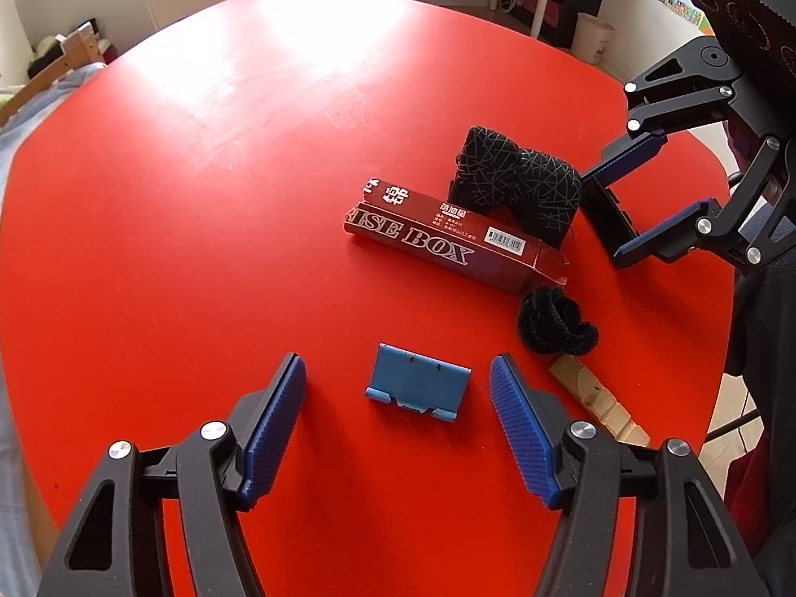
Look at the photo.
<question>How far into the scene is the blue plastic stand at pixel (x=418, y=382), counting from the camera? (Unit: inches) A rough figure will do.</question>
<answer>4 inches.</answer>
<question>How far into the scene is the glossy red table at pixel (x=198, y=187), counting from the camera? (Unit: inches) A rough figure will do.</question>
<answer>7 inches.</answer>
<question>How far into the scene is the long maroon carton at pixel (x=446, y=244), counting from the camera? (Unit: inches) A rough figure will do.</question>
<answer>5 inches.</answer>
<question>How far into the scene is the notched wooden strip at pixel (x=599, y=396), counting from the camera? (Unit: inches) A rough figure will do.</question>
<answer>4 inches.</answer>
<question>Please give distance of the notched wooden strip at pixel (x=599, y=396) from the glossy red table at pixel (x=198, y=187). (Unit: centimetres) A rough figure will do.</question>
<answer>22 centimetres.</answer>
